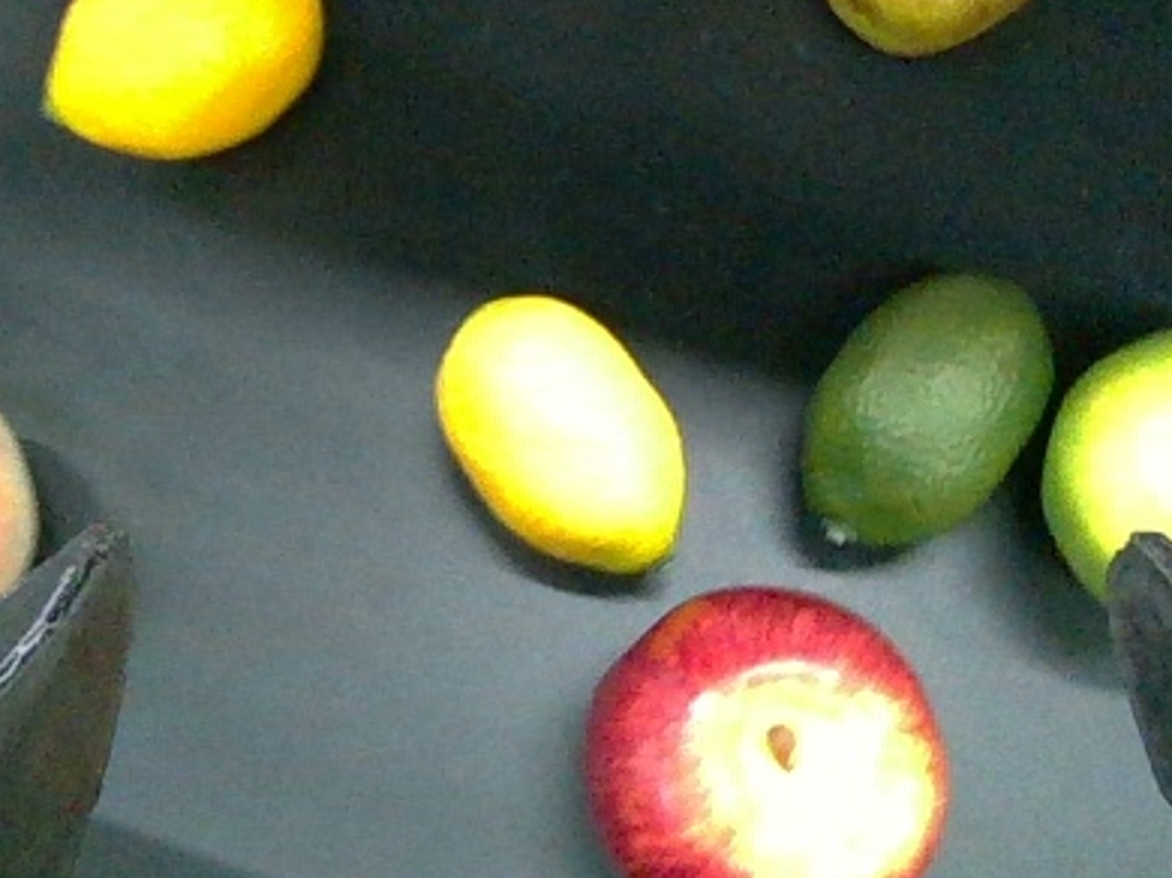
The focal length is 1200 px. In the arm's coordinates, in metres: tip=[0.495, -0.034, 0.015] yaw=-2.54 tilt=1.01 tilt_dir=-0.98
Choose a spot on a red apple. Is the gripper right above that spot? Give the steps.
Red apple: pixel (770, 765)
Spot straight below the gripper: (511, 817)
Gap right in the image ≈ 0.056 m
Gap up in the image ≈ 0.008 m
Image right, in the arm's axes = (cos(yaw), sin(yaw)) = (cos(-2.54), sin(-2.54)) = (-0.824, -0.566)
Image up, in the arm's axes = (-sin(yaw), cos(yaw)) = (0.566, -0.824)
Move = gap right × image right + gap up × image up = 0.056 × (-0.824, -0.566) + 0.008 × (0.566, -0.824) = (-0.042, -0.038) m
New position = tip + move = (0.495, -0.034) + (-0.042, -0.038) = (0.453, -0.072) m
Distance to move = √((-0.042)² + (-0.038)²) = 0.057 m
Lined up (within 0.02 m)? 0.057 ≥ 0.02, so no
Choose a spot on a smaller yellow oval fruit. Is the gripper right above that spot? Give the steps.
Smaller yellow oval fruit: pixel (560, 431)
Spot straight below the gripper: (511, 817)
Gap right in the image ≈ 0.010 m
Gap up in the image ≈ 0.092 m
Image right, in the arm's axes = (cos(yaw), sin(yaw)) = (cos(-2.54), sin(-2.54)) = (-0.824, -0.566)
Image up, in the arm's axes = (-sin(yaw), cos(yaw)) = (0.566, -0.824)
Move = gap right × image right + gap up × image up = 0.010 × (-0.824, -0.566) + 0.092 × (0.566, -0.824) = (0.044, -0.081) m
New position = tip + move = (0.495, -0.034) + (0.044, -0.081) = (0.539, -0.115) m
Distance to move = √(0.044² + (-0.081)²) = 0.092 m
Lined up (within 0.02 m)? 0.092 ≥ 0.02, so no
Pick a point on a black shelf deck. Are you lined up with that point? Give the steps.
Black shelf deck: pixel (458, 172)
Spot straight below the gripper: (511, 817)
Gap right in the image ≈ -0.021 m
Gap up in the image ≈ 0.195 m
Image right, in the arm's axes = (cos(yaw), sin(yaw)) = (cos(-2.54), sin(-2.54)) = (-0.824, -0.566)
Image up, in the arm's axes = (-sin(yaw), cos(yaw)) = (0.566, -0.824)
Move = gap right × image right + gap up × image up = -0.021 × (-0.824, -0.566) + 0.195 × (0.566, -0.824) = (0.128, -0.149) m
New position = tip + move = (0.495, -0.034) + (0.128, -0.149) = (0.623, -0.183) m
Distance to move = √(0.128² + (-0.149)²) = 0.196 m
Lined up (within 0.02 m)? 0.196 ≥ 0.02, so no
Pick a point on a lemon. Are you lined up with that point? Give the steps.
Lemon: pixel (187, 34)
Spot straight below the gripper: (511, 817)
Gap right in the image ≈ -0.099 m
Gap up in the image ≈ 0.202 m
Image right, in the arm's axes = (cos(yaw), sin(yaw)) = (cos(-2.54), sin(-2.54)) = (-0.824, -0.566)
Image up, in the arm's axes = (-sin(yaw), cos(yaw)) = (0.566, -0.824)
Move = gap right × image right + gap up × image up = -0.099 × (-0.824, -0.566) + 0.202 × (0.566, -0.824) = (0.196, -0.110) m
New position = tip + move = (0.495, -0.034) + (0.196, -0.110) = (0.691, -0.144) m
Distance to move = √(0.196² + (-0.110)²) = 0.225 m
Lined up (within 0.02 m)? 0.225 ≥ 0.02, so no
